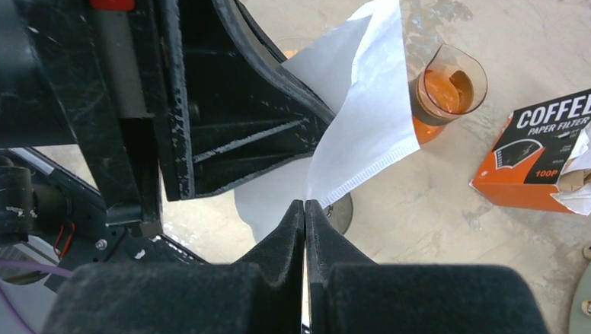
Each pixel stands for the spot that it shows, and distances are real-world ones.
I want to know how far the spot at (x=580, y=278) is from the spot at (x=499, y=127).
Answer: 23.3 centimetres
I want to know how far the spot at (x=114, y=112) is from the spot at (x=289, y=100).
Answer: 6.2 centimetres
I want to know how far the spot at (x=209, y=59) is from the spot at (x=362, y=154).
Answer: 7.3 centimetres
How far away does the spot at (x=427, y=84) sit from the point where this was shot?
Answer: 38.7 centimetres
